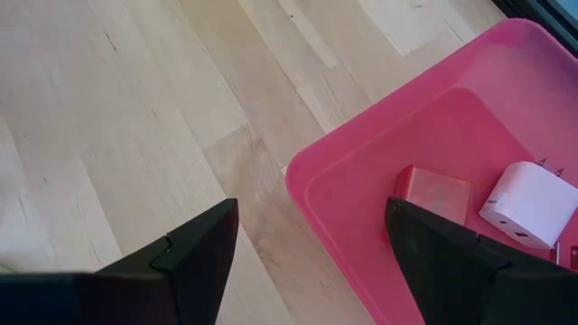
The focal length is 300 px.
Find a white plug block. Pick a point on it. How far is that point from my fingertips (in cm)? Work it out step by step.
Where the fingertips would meet: pixel (316, 212), depth ≈ 10.9 cm
White plug block: pixel (530, 206), depth ≈ 19.1 cm
Ahead = object depth - fingertip depth = 19.1 - 10.9 = 8.2 cm
Right of the fingertips ≈ 14.9 cm
Down from the fingertips ≈ 1.0 cm
Total distance = √(ahead² + right² + down²) = √(8.2² + 14.9² + 1.0²) = 17.0 cm
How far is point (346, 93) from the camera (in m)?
0.249
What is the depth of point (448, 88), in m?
0.241
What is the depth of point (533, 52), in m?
0.187
